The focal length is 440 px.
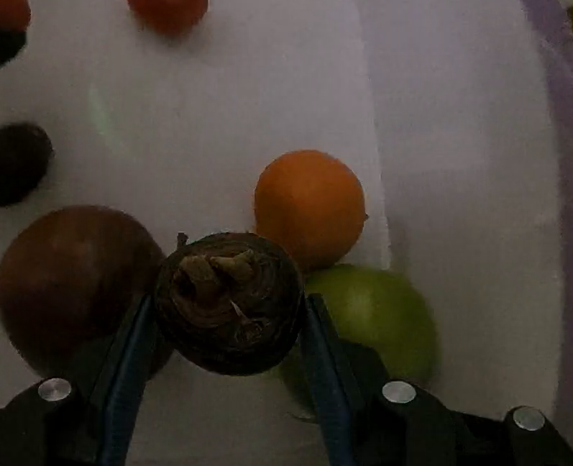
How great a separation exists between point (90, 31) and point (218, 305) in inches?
5.84

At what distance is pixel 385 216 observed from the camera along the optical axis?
0.20 m

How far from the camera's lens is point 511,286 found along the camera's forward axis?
124 mm

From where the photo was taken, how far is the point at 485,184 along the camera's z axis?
0.449 ft

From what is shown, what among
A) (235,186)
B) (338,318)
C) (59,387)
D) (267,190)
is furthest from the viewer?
(235,186)

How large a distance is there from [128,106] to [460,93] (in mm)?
135

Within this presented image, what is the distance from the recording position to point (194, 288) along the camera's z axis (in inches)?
4.19

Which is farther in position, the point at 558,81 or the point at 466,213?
the point at 466,213

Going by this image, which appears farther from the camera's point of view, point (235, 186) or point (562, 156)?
point (235, 186)

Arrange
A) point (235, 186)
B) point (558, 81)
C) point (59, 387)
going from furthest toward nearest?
point (235, 186) → point (558, 81) → point (59, 387)

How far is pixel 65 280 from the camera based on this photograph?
0.368 ft

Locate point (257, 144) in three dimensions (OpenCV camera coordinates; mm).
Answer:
(-12, -38, 188)

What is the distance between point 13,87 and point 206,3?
9.6 centimetres

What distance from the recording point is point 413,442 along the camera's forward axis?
6.8cm

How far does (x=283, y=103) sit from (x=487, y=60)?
0.09 meters

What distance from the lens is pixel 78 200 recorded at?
16.9 centimetres

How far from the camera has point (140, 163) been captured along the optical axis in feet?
0.58

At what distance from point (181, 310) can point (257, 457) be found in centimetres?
10.5

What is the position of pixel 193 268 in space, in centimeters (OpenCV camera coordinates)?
(-2.2, 0.9, 10.6)

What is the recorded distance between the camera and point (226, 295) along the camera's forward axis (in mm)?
106

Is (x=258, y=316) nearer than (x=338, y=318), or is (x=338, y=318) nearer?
(x=258, y=316)

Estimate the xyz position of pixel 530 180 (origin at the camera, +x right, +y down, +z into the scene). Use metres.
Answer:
(0.072, -0.014, 0.116)

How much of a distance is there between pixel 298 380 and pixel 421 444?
11.5cm
